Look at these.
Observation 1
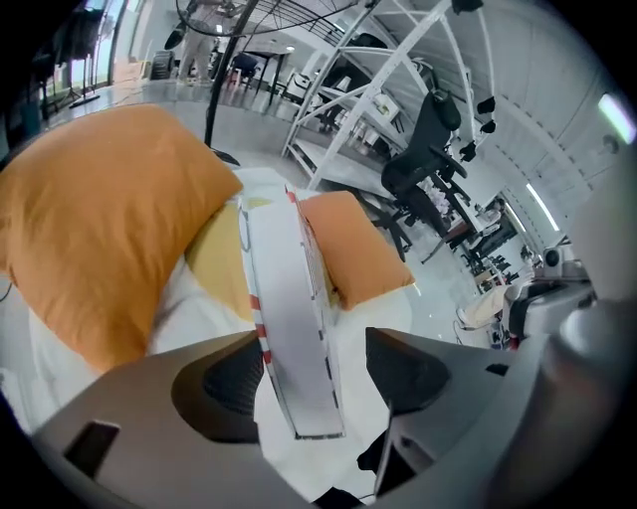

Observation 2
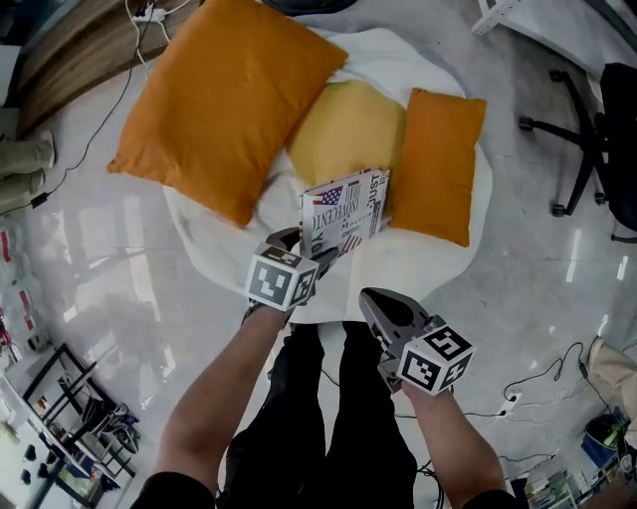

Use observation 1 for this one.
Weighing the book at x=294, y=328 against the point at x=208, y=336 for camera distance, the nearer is the book at x=294, y=328.
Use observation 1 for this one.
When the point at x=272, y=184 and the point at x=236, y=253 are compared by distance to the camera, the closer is the point at x=236, y=253.
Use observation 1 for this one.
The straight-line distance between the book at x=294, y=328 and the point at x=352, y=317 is 11.3 inches.
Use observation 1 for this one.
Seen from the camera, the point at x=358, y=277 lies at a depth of 12.5 inches.
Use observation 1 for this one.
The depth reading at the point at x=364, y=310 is 13.6 inches.
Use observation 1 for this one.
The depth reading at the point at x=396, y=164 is 32.0 inches.
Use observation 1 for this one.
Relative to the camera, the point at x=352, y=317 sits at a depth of 12.8 inches.
